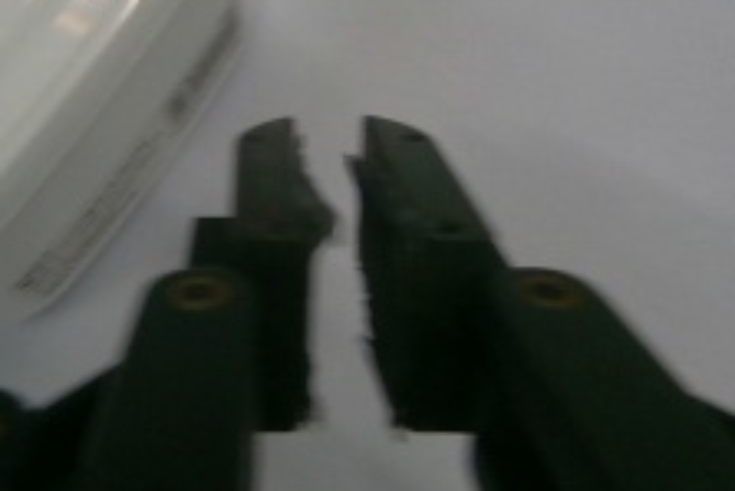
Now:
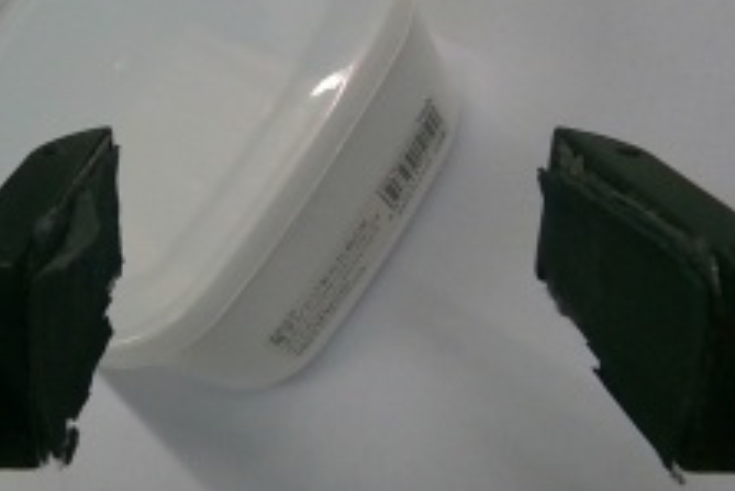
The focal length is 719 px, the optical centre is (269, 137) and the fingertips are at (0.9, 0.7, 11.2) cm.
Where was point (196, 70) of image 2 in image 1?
out of view
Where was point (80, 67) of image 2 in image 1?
out of view
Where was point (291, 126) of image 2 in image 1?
[70, 24]
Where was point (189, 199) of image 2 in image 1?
out of view
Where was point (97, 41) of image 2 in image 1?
out of view
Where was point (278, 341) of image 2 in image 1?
[25, 285]
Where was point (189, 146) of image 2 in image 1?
out of view
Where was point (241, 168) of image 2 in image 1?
out of view
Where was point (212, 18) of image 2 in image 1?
out of view
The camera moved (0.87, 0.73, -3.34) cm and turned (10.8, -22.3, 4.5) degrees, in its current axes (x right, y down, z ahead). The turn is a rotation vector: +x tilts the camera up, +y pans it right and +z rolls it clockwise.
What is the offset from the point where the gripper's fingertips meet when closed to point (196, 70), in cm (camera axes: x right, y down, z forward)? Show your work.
Match in image 1: out of view, so can't triangulate
Estimated depth: about 16.3 cm
Right of the camera = (x - centre x) * depth / focal length = (196 - 269) * 16.3 / 719 = -1.7 cm
Down from the camera = (y - centre y) * depth / focal length = (70 - 137) * 16.3 / 719 = -1.5 cm
From the fingertips = (right, down, depth) - fingertips = (-1.7, -1.5, 16.3) - (0.9, 0.7, 11.2) = (-2.6, -2.2, 5.1) cm
Would the fingertips close on that exact spot? no
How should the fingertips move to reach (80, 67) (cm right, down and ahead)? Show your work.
Match in image 1: out of view, so can't triangulate
Estimated depth: about 18.5 cm
Right of the camera = (x - centre x) * depth / focal length = (80 - 269) * 18.5 / 719 = -4.9 cm
Down from the camera = (y - centre y) * depth / focal length = (67 - 137) * 18.5 / 719 = -1.8 cm
From the fingertips = (right, down, depth) - fingertips = (-4.9, -1.8, 18.5) - (0.9, 0.7, 11.2) = (-5.8, -2.5, 7.3) cm
Would the fingertips close on that exact spot? no
